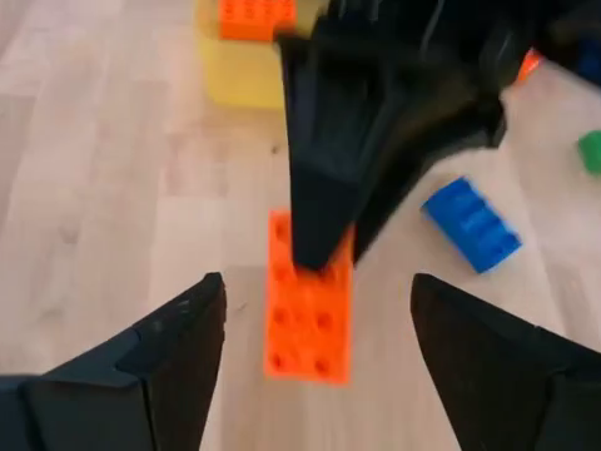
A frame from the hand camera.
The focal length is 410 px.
To switch this shot from landscape to portrait, suppose you rotate it a quarter turn to the right, clockwise. Would the small orange studded plastic brick at pixel [307, 355] then sit above or below the blue block at pixel [457, 207]?
Options: below | above
=> above
Which is safer from a crop that removes the bottom part of the photo, the blue block at pixel [457, 207] or the small orange studded plastic brick at pixel [307, 355]?
Options: the small orange studded plastic brick | the blue block
=> the blue block
As a shutter curtain closes across the frame starting from the right, which is hidden last, the blue block at pixel [457, 207] or the small orange studded plastic brick at pixel [307, 355]?
Options: the small orange studded plastic brick | the blue block
=> the small orange studded plastic brick
Would the blue block at pixel [457, 207] need a longer hook than the small orange studded plastic brick at pixel [307, 355] to pull it in to the camera?
Options: no | yes
=> yes
Which direction should the small orange studded plastic brick at pixel [307, 355] be pushed, away from the camera or toward the camera, so it ends up the same distance from the lens as the blue block at pixel [457, 207]?
Options: toward the camera | away from the camera
=> away from the camera
